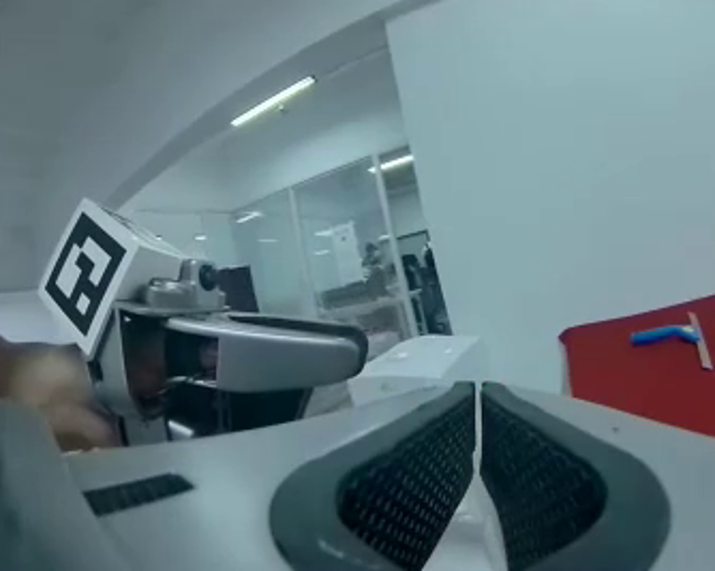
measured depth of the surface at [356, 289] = 147.6 inches
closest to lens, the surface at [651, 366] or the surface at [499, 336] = The surface at [651, 366]
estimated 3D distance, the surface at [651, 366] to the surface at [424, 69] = 47.9 inches
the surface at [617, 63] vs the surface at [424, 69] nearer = The surface at [617, 63]
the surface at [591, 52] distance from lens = 27.2 inches
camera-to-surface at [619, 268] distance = 30.8 inches
